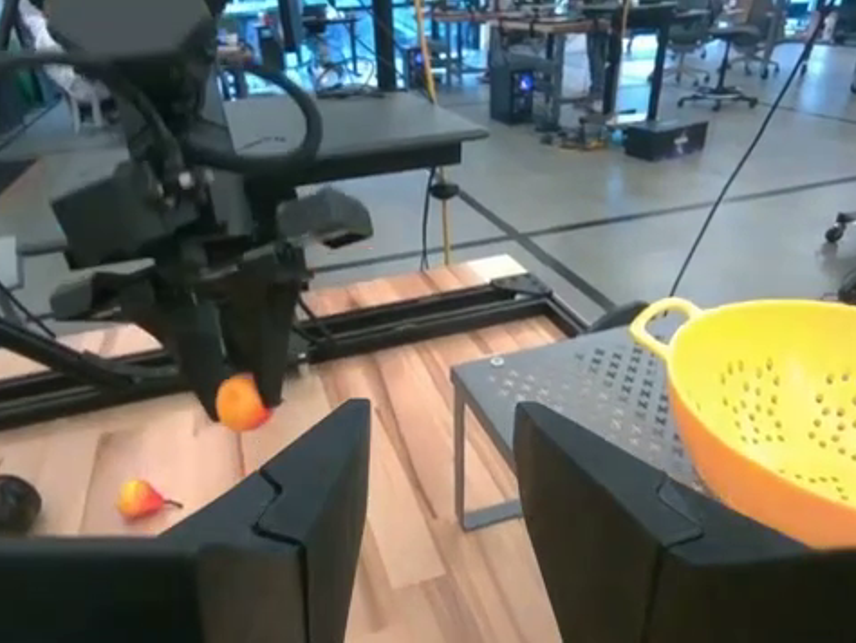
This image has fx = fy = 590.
How far forward along the gripper's axis does the colander sit relative to the gripper's fingertips? 17.6 cm
Would lining up on the colander mean heading right? Reply YES or NO. YES
